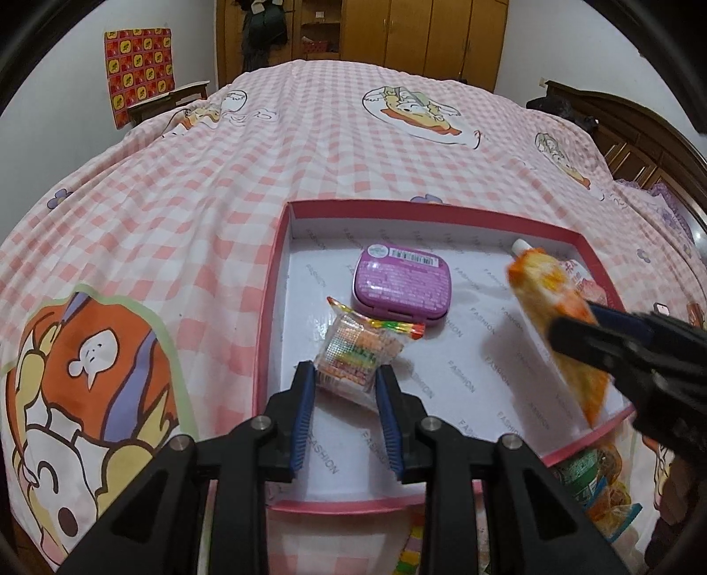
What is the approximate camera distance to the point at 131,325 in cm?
13.0

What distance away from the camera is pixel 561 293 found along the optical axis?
0.104m

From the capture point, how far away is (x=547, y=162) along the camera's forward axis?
51.0 cm

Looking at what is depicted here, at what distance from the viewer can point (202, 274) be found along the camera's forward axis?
139mm

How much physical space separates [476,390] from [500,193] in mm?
292

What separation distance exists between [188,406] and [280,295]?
3.07 inches

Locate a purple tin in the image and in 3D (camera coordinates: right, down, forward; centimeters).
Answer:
[400,281], at (3.3, -1.2, 15.0)

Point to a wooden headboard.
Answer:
[641,133]

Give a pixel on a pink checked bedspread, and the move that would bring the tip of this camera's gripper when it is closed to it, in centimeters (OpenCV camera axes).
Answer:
(309, 146), offset (-4.1, -23.3, 17.1)

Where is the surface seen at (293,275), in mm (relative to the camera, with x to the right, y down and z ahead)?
(-31, -17, 167)

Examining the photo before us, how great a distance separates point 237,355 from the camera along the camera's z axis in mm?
135

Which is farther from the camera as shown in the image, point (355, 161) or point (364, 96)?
point (364, 96)

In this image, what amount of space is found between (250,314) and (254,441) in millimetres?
91

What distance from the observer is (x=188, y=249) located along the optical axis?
156 mm

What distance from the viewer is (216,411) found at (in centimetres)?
10.8

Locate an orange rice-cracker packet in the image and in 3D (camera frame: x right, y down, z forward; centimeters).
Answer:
(557, 310), at (10.5, 0.4, 10.1)

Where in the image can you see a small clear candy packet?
(358, 354)

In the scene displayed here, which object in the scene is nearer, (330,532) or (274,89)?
(330,532)

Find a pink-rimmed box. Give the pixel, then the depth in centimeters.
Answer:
[272,283], 13.5 centimeters

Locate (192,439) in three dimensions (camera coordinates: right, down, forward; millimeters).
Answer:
(-45, 42, 65)

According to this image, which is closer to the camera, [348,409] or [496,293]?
[348,409]

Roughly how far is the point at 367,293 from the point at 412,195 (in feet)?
0.525

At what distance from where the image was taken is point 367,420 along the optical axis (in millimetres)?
122
